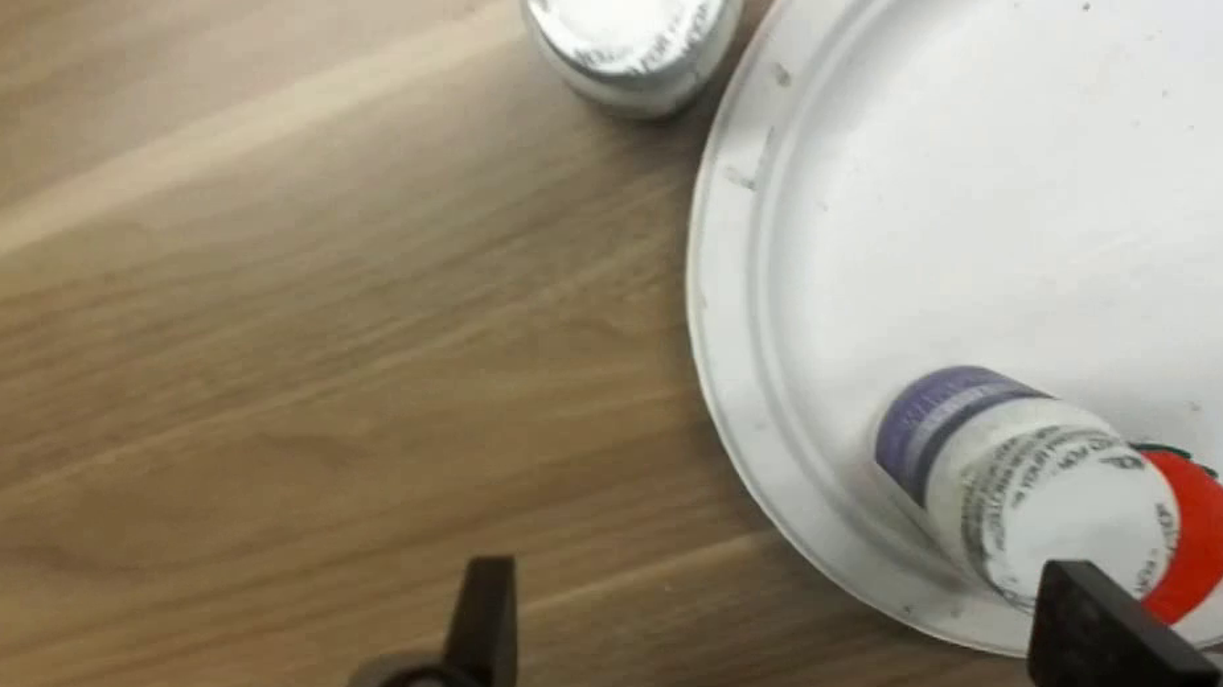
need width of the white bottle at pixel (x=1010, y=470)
Close to 4.2 centimeters.

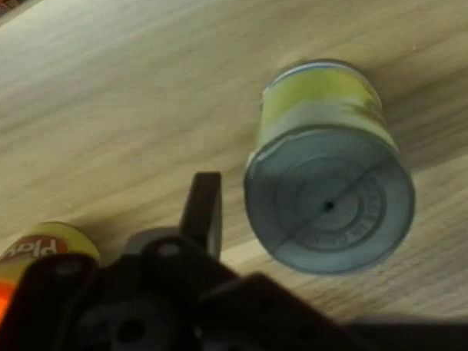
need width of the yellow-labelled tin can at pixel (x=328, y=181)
Close to 4.2 centimeters.

